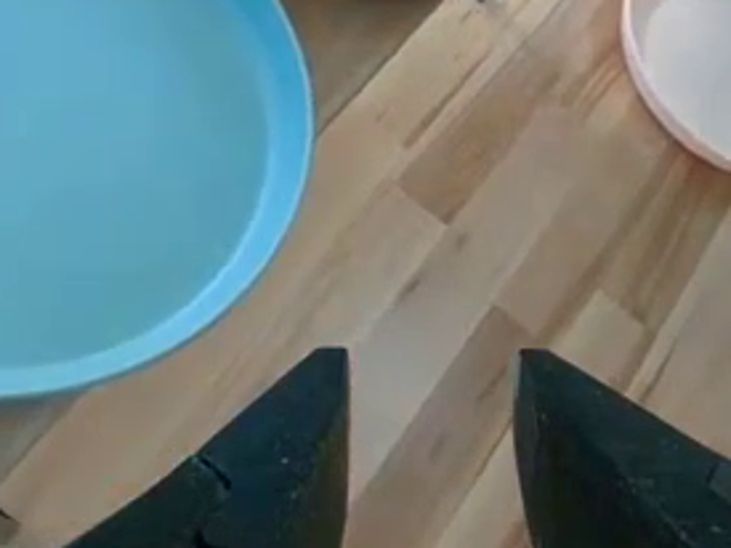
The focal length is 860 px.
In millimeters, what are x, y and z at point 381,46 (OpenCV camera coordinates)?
(6, -87, 325)

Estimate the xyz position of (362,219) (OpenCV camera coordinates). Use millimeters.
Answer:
(-2, -30, 465)

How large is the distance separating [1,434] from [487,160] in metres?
0.327

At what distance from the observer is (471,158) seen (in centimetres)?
49.7

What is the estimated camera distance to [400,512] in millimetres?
421

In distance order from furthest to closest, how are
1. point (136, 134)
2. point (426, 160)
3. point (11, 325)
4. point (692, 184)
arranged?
point (692, 184), point (426, 160), point (136, 134), point (11, 325)

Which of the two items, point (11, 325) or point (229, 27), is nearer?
point (11, 325)

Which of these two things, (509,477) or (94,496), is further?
(509,477)

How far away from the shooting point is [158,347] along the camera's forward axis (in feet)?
0.828

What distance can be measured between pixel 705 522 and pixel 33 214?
0.243 metres

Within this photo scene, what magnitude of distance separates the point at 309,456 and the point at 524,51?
49.4cm

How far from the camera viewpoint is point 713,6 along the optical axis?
23.28 inches

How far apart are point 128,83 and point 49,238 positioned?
0.061m

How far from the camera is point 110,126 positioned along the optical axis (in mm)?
282

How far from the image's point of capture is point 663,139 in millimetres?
541

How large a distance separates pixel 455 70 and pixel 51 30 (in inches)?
11.05

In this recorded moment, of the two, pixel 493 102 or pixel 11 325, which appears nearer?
pixel 11 325

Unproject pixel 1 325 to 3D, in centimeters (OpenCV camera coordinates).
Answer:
(-10.8, 1.5, 25.4)

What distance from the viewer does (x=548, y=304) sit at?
480 mm

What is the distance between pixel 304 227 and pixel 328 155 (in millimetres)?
45

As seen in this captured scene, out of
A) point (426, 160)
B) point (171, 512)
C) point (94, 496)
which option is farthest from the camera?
point (426, 160)

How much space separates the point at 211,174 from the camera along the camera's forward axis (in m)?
0.287

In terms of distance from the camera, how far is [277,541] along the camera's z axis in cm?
6.1
